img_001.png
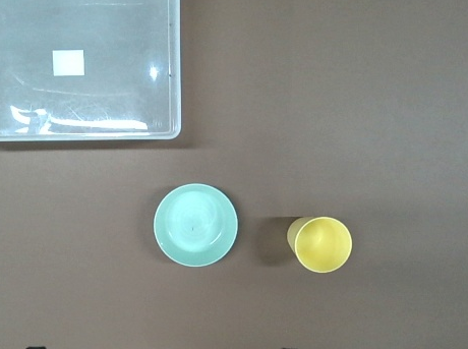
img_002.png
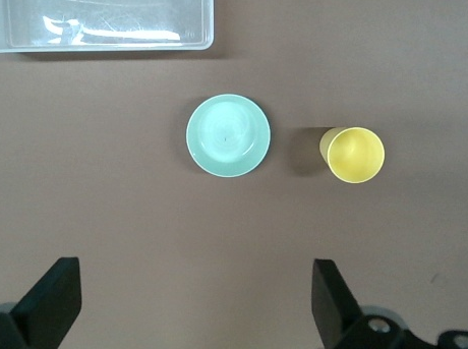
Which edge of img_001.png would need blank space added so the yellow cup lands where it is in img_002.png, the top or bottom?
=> bottom
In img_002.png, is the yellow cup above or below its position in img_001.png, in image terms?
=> above
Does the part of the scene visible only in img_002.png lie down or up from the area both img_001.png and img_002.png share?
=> down
